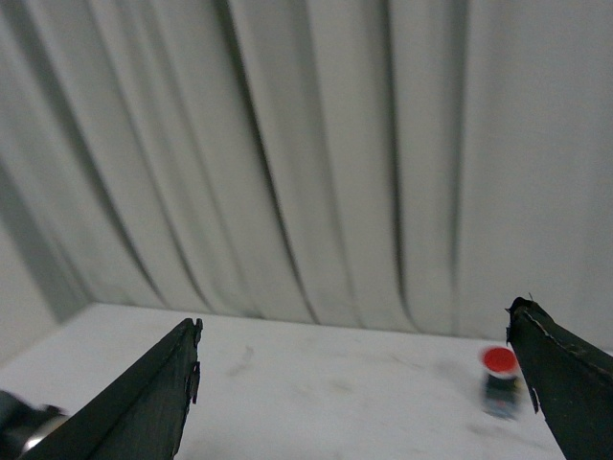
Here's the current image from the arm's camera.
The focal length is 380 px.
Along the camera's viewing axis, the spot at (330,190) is 503 millimetres out.
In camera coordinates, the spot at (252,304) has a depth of 695 millimetres.
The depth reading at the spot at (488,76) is 364 millimetres.
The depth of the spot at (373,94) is 414 millimetres.
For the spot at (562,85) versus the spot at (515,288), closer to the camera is the spot at (562,85).
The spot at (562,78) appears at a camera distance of 344 millimetres.
